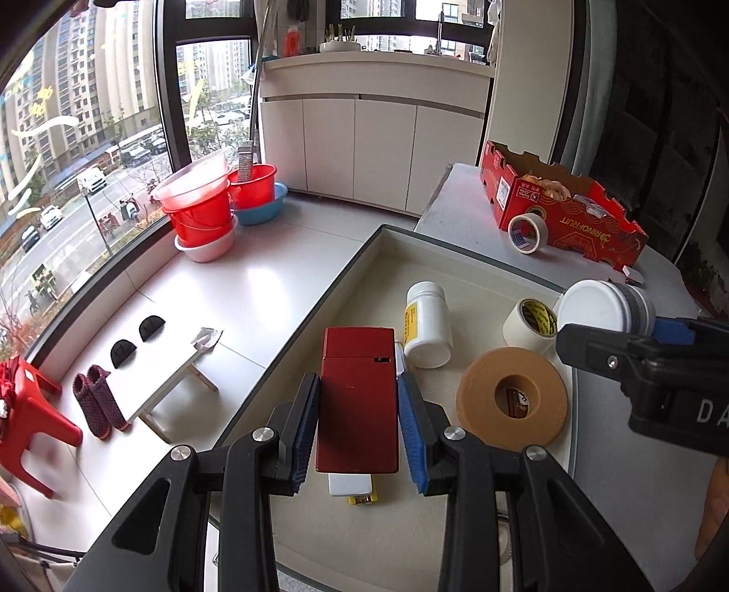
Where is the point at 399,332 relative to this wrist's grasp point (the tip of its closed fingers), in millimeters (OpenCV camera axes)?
(34, -18, 96)

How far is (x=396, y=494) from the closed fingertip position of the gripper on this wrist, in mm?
80

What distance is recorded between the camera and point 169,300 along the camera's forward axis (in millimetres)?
986

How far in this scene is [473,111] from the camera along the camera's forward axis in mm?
846

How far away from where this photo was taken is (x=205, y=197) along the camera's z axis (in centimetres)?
94.3

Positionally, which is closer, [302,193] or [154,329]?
[154,329]

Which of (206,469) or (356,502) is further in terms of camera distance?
(356,502)

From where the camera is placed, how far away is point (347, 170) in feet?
4.212

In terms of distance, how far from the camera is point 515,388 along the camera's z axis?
17.5 cm

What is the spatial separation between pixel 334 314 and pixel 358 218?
1.257 metres

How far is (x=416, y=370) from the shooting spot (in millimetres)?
200

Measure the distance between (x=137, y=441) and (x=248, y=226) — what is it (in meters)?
1.141

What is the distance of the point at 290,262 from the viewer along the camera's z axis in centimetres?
114.7

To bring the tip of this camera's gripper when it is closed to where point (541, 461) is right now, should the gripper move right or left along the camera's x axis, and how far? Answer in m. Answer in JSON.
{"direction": "right", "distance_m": 0.053}

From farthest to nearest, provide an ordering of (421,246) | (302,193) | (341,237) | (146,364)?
(302,193) → (341,237) → (146,364) → (421,246)

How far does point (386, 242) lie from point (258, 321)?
29.89 inches

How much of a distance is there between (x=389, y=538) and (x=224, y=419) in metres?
0.715

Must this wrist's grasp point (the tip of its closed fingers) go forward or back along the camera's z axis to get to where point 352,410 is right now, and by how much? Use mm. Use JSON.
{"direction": "back", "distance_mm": 19}

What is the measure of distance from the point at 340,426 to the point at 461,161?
4.025 ft

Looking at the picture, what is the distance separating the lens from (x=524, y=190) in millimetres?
308

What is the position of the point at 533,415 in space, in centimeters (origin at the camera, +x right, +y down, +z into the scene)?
(11.4, 6.8, 14.6)

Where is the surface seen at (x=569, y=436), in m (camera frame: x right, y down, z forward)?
(0.145, 0.085, 0.136)

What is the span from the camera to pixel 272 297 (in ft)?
3.333

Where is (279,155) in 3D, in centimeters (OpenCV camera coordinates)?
(-44.5, -88.4, 137.6)

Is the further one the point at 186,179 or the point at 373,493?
the point at 186,179

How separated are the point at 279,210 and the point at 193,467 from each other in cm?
155.1

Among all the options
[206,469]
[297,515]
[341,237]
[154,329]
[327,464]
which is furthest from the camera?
[341,237]
